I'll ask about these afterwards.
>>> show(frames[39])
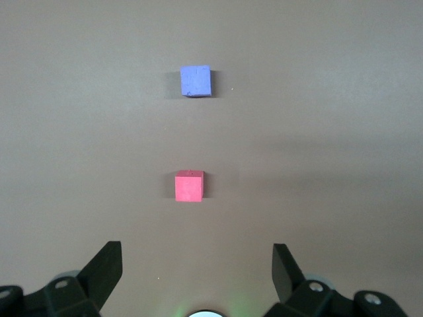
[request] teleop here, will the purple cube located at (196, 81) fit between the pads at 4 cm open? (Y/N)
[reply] N
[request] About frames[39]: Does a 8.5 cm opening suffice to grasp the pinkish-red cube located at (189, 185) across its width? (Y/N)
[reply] Y
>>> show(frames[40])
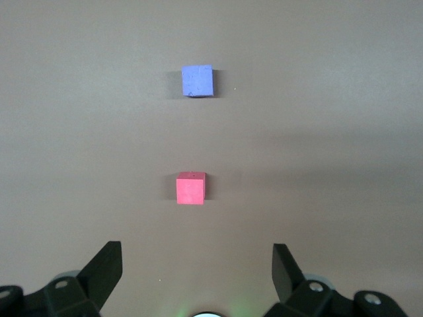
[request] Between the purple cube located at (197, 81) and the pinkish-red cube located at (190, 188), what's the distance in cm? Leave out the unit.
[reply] 22.9
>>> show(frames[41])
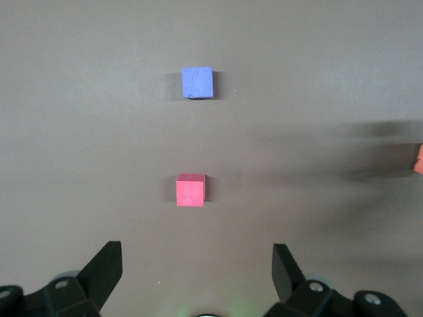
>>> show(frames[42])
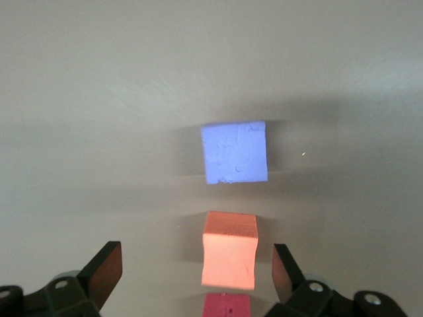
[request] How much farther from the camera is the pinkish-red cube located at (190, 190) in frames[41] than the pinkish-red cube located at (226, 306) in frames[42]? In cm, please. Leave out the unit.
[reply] 23.4
